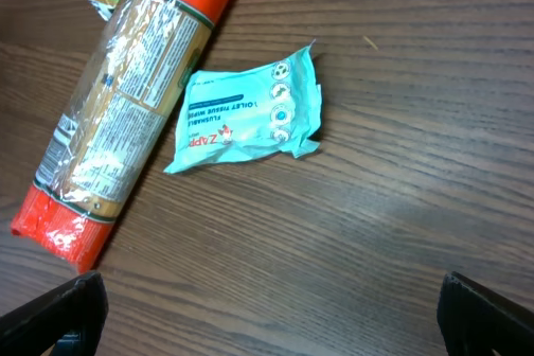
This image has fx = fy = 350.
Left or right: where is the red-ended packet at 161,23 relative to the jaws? In the photo, the red-ended packet at 161,23 is found to the left of the gripper.
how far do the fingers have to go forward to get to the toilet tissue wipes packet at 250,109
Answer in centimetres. The forward distance from the fingertips along the gripper's axis to the toilet tissue wipes packet at 250,109 is 15.2 cm.
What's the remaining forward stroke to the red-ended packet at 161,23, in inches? Looking down the gripper's axis, the fingertips are behind the red-ended packet at 161,23 by 8.0 in.
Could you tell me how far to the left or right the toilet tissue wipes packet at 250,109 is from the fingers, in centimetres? Lining my fingers up with the toilet tissue wipes packet at 250,109 takes a sideways move of 1.4 cm to the left.
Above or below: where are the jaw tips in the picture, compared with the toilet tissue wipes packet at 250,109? The jaw tips appear below the toilet tissue wipes packet at 250,109 in the picture.
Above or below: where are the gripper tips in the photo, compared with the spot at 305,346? The gripper tips appear above the spot at 305,346 in the photo.
